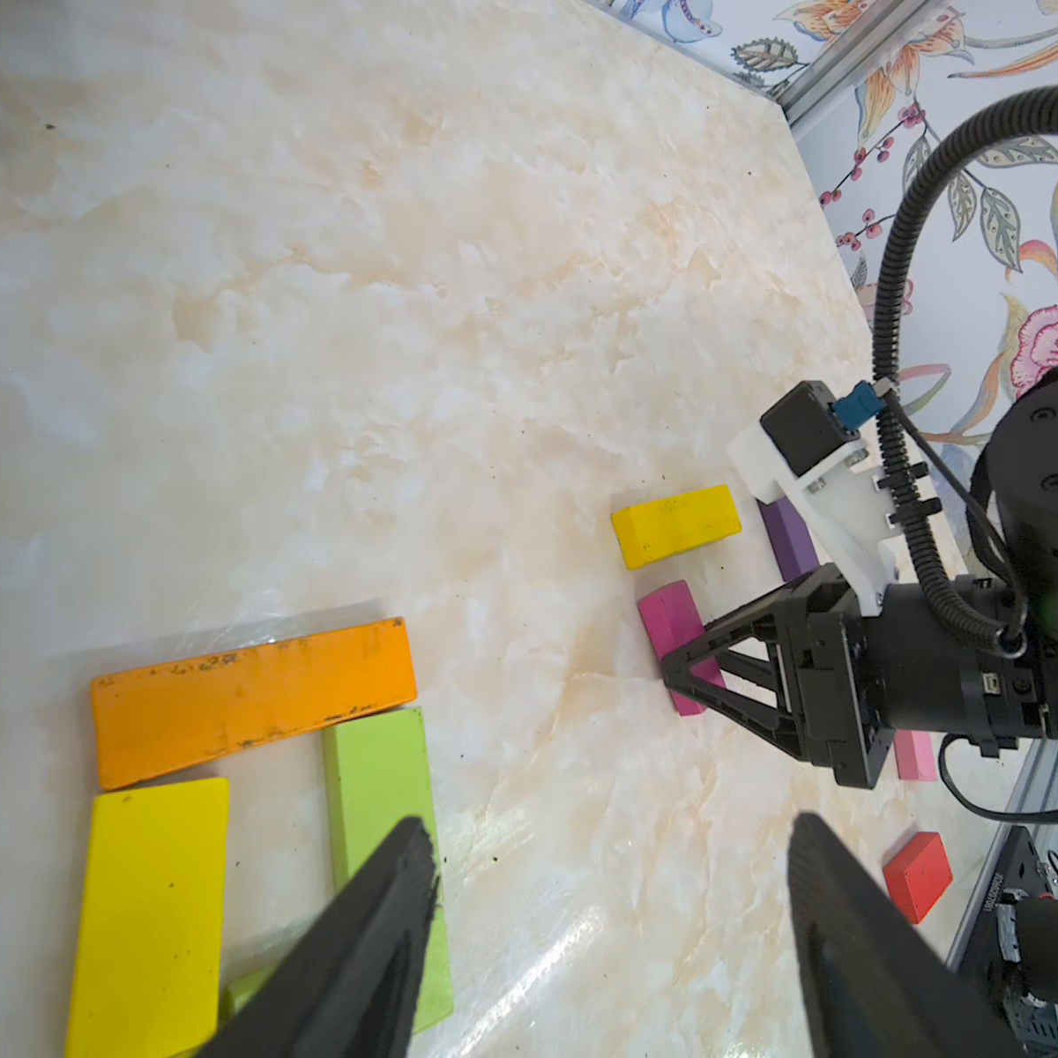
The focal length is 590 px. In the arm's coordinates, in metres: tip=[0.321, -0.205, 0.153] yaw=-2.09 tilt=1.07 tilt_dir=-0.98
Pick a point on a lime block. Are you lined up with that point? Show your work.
Lime block: pixel (381, 787)
Where the gripper would land if lowered vertically: (352, 831)
Offset right in the image ≈ 0.006 m
Offset up in the image ≈ 0.012 m
Image right, in the arm's axes = (cos(yaw), sin(yaw)) = (cos(-2.09), sin(-2.09)) = (-0.496, -0.868)
Image up, in the arm's axes = (-sin(yaw), cos(yaw)) = (0.868, -0.496)
Move = offset right * image right + offset up * image up = 0.006 * (-0.496, -0.868) + 0.012 * (0.868, -0.496) = (0.007, -0.011) m
Target = tip + move = (0.321, -0.205) + (0.007, -0.011) = (0.328, -0.216) m
Distance to move = sqrt(0.007^2 + (-0.011)^2) = 0.013 m
Lined up (within 0.02 m)? 0.013 < 0.02, so yes
